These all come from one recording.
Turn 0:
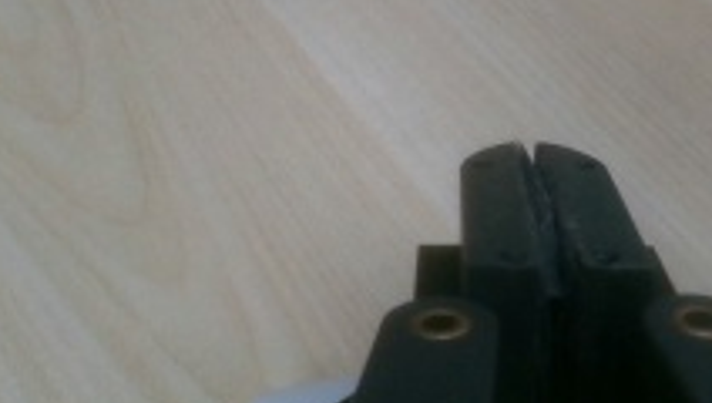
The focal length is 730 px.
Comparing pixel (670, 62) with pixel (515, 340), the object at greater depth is pixel (670, 62).
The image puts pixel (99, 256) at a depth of 14.8 cm.
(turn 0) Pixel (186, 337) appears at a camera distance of 13.9 cm.
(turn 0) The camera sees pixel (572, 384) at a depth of 7.7 cm.
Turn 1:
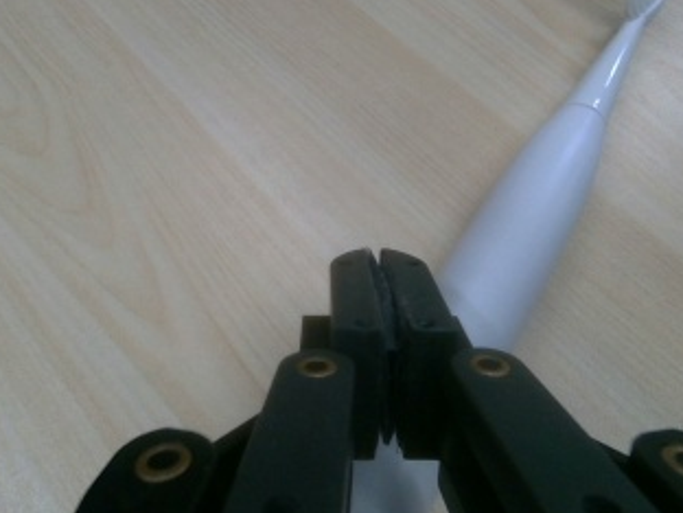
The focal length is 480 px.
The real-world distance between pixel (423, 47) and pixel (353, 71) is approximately 2.9 cm.
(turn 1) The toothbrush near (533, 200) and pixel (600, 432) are 6.7 cm apart.
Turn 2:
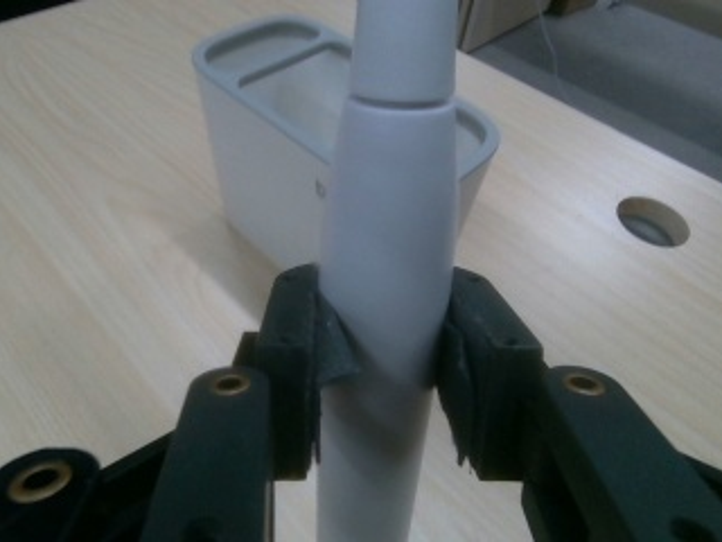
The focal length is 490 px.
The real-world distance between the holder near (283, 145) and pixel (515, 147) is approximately 24.7 cm.
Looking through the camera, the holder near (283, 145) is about 21.2 cm away.
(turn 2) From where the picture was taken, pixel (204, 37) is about 46.0 cm away.
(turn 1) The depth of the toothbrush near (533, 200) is 14.6 cm.
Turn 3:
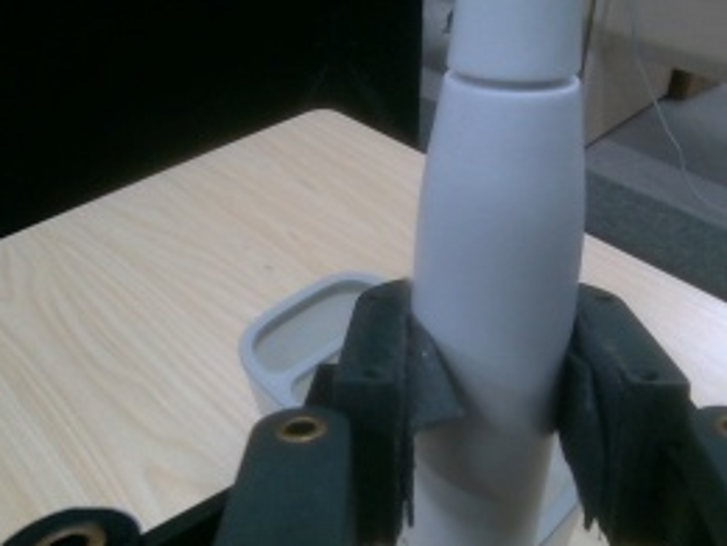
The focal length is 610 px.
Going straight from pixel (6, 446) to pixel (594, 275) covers 40.1 cm.
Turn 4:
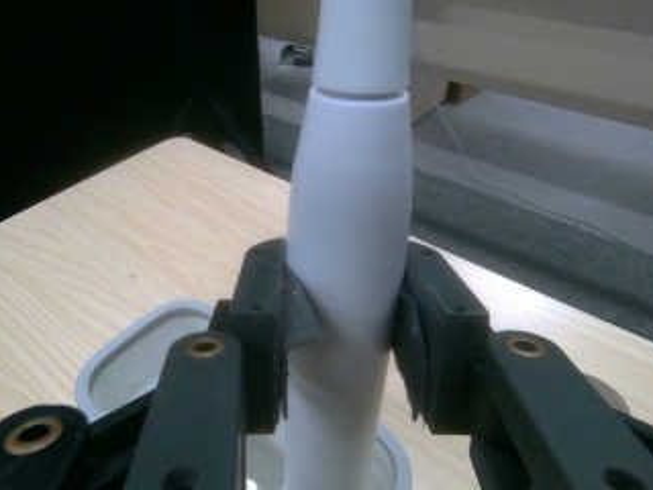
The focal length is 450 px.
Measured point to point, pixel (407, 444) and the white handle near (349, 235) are 25.7 cm apart.
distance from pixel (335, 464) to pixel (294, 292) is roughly 5.9 cm
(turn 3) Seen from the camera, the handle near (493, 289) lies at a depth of 8.1 cm.
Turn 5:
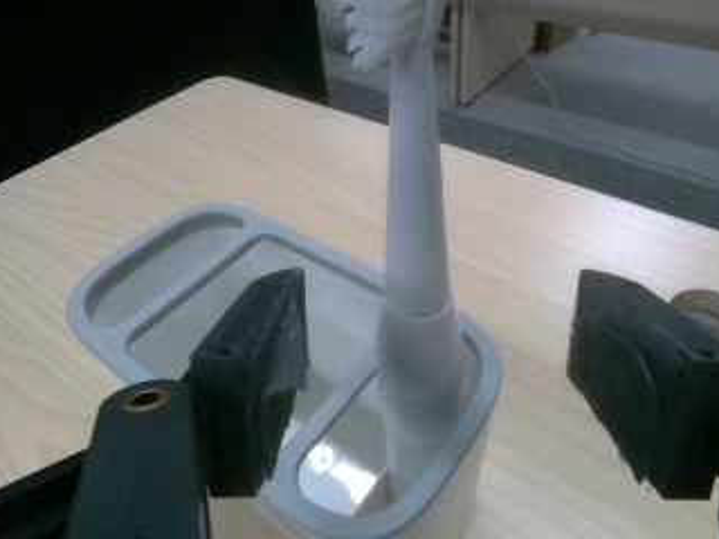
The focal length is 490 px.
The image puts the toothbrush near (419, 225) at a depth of 9.7 cm.
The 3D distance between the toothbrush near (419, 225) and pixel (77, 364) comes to 28.3 cm.
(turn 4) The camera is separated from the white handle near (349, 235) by 8.2 cm.
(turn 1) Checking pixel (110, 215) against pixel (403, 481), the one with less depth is pixel (403, 481).
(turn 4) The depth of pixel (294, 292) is 8.8 cm.
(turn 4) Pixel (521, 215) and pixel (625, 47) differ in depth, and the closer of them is pixel (625, 47).
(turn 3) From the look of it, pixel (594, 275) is 44.9 cm from the camera.
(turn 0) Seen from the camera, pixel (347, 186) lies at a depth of 14.8 cm.
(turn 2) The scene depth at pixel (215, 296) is 28.4 cm.
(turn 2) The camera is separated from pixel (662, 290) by 32.2 cm.
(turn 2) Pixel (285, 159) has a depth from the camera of 21.8 cm.
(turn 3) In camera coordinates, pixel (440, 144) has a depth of 8.1 cm.
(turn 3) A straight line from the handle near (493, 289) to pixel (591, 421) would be 2.2 cm long.
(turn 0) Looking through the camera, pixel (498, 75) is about 15.4 cm away.
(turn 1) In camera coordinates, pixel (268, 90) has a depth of 16.9 cm.
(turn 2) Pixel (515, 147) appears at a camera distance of 39.8 cm.
